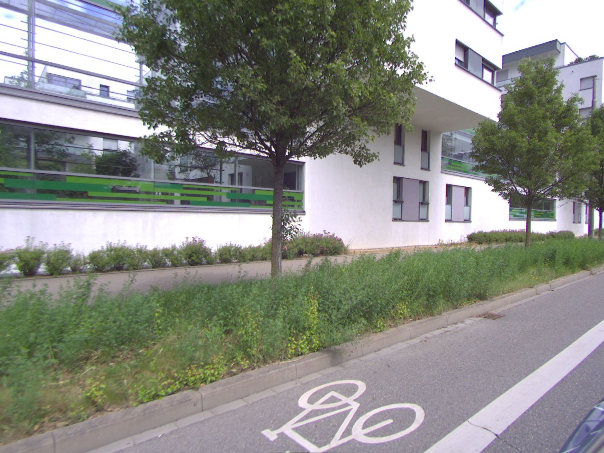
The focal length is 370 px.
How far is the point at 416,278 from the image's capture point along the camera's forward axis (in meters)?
6.39

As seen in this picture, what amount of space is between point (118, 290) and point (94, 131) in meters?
5.11

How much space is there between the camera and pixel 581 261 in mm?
12049

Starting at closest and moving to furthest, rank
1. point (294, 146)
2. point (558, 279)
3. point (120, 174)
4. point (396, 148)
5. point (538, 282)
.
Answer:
point (294, 146) → point (538, 282) → point (558, 279) → point (120, 174) → point (396, 148)

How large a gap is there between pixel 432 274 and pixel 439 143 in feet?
60.1

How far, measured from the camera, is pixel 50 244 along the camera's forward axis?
9856 mm

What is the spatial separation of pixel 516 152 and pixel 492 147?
2.91 feet

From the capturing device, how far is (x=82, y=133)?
1035cm

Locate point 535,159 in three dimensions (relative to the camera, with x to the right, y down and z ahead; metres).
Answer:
(7.56, -2.08, 12.04)

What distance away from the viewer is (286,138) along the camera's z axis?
18.3 ft

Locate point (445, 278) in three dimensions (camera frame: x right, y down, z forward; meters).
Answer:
(2.54, 0.88, 6.62)

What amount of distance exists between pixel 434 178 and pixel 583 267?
1124 cm

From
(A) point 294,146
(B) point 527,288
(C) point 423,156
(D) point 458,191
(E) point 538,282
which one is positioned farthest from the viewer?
(D) point 458,191

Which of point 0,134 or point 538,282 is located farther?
point 0,134

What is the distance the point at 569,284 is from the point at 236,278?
8.24m

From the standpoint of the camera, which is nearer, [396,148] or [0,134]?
[0,134]

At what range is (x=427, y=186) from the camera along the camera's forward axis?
21.9m

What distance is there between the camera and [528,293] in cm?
784

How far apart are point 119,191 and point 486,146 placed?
13.0m

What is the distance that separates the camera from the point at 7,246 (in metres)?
9.29

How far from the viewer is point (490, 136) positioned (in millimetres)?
13061

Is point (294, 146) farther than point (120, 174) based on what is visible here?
No

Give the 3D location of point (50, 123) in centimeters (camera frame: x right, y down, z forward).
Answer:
(-654, -258, 979)
